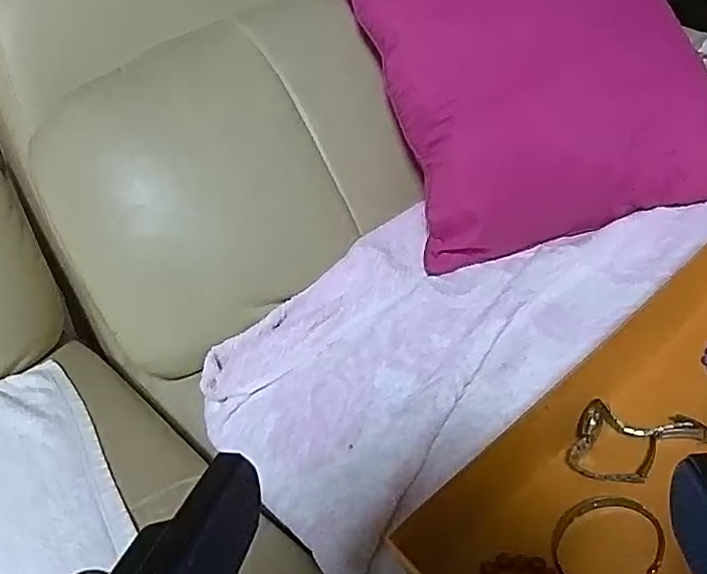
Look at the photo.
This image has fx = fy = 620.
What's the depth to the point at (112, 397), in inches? 20.2 inches
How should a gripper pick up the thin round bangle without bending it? Gently, by its rim
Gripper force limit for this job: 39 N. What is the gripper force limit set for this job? 39 N
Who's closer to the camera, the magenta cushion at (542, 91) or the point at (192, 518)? The point at (192, 518)
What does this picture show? A gripper's view of a beige leather-look sofa with a bright pink cushion, a pale pink cloth, a white cloth and an orange-yellow surface holding jewelry.
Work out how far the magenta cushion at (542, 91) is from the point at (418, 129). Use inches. 4.5 inches
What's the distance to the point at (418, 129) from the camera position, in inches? 20.3 inches
